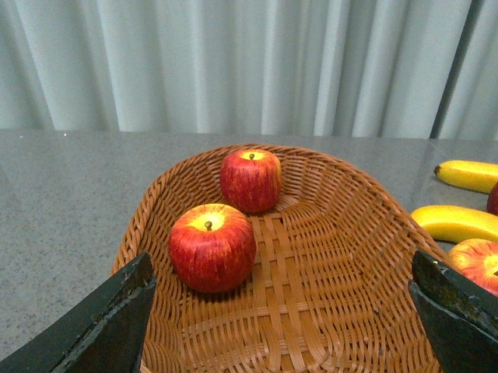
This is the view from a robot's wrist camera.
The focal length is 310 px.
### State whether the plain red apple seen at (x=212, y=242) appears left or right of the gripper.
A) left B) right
A

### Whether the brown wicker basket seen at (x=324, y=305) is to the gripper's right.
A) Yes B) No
A

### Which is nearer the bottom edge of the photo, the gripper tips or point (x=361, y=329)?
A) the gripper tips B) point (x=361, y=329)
B

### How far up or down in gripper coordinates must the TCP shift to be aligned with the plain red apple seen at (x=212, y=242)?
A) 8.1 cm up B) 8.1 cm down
B

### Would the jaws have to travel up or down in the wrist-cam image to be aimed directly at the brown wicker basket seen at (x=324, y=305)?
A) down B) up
A

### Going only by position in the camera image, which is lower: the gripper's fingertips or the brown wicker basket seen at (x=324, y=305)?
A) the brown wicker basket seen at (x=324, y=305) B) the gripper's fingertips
A

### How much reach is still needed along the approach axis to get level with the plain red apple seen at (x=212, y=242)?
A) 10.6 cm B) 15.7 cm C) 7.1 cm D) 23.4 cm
A

